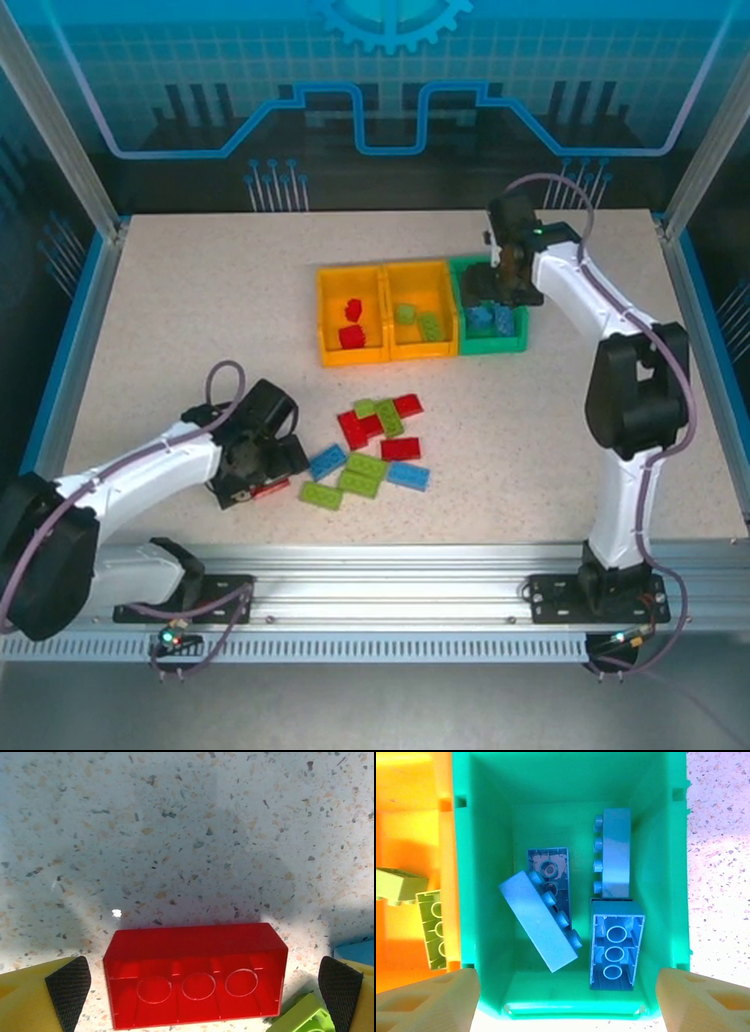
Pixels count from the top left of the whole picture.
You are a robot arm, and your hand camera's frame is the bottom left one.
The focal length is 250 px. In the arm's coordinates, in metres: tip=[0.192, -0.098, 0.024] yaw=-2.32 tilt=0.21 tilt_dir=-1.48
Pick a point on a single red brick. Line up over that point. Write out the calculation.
Single red brick: at (195, 982)
Spot straight below the gripper: (204, 970)
Offset right in the picture ≈ -0.004 m
Offset up in the picture ≈ -0.001 m
Picture right, in the arm's axes = (cos(yaw), sin(yaw)) = (cos(-2.32), sin(-2.32)) = (-0.681, -0.732)
Picture up, in the arm's axes = (-sin(yaw), cos(yaw)) = (0.732, -0.681)
Move = offset right × picture right + offset up × picture up = -0.004 × (-0.681, -0.732) + (-0.001) × (0.732, -0.681) = (0.002, 0.004) m
Goal = tip + move = (0.192, -0.098) + (0.002, 0.004) = (0.194, -0.094) m
Length of the move = √(0.002² + 0.004²) = 0.004 m
Lined up before moving (within 0.02 m)? 0.004 < 0.02, so yes
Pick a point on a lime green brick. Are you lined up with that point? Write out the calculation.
Lime green brick: at (305, 1016)
Spot straight below the gripper: (204, 970)
Offset right in the picture ≈ 0.048 m
Offset up in the picture ≈ -0.034 m
Picture right, in the arm's axes = (cos(yaw), sin(yaw)) = (cos(-2.32), sin(-2.32)) = (-0.681, -0.732)
Picture up, in the arm's axes = (-sin(yaw), cos(yaw)) = (0.732, -0.681)
Move = offset right × picture right + offset up × picture up = 0.048 × (-0.681, -0.732) + (-0.034) × (0.732, -0.681) = (-0.058, -0.012) m
Goal = tip + move = (0.192, -0.098) + (-0.058, -0.012) = (0.134, -0.110) m
Length of the move = √((-0.058)² + (-0.012)²) = 0.059 m
Lined up (within 0.02 m)? 0.059 ≥ 0.02, so no
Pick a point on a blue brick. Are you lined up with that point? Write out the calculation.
Blue brick: at (371, 951)
Spot straight below the gripper: (204, 970)
Offset right in the picture ≈ 0.074 m
Offset up in the picture ≈ -0.001 m
Picture right, in the arm's axes = (cos(yaw), sin(yaw)) = (cos(-2.32), sin(-2.32)) = (-0.681, -0.732)
Picture up, in the arm's axes = (-sin(yaw), cos(yaw)) = (0.732, -0.681)
Move = offset right × picture right + offset up × picture up = 0.074 × (-0.681, -0.732) + (-0.001) × (0.732, -0.681) = (-0.051, -0.053) m
Goal = tip + move = (0.192, -0.098) + (-0.051, -0.053) = (0.141, -0.151) m
Length of the move = √((-0.051)² + (-0.053)²) = 0.074 m
Lined up (within 0.02 m)? 0.074 ≥ 0.02, so no
